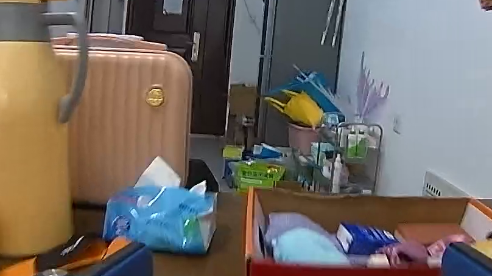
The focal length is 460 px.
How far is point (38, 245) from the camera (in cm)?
46.1
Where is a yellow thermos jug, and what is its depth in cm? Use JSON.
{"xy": [17, 124], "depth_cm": 43.1}
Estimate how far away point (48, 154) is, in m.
0.467
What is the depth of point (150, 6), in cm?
461.5
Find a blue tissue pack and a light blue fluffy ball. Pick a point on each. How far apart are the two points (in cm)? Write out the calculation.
Blue tissue pack: at (162, 218), depth: about 52.7 cm
Light blue fluffy ball: at (307, 251), depth: about 48.6 cm
Offset across the image: about 17.6 cm
Depth offset = 52.7 - 48.6 = 4.1 cm
Distance = sqrt(offset across the image^2 + depth offset^2) = sqrt(17.6^2 + 4.1^2) = 18.1 cm
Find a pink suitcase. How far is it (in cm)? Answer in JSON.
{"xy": [131, 124], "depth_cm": 61.4}
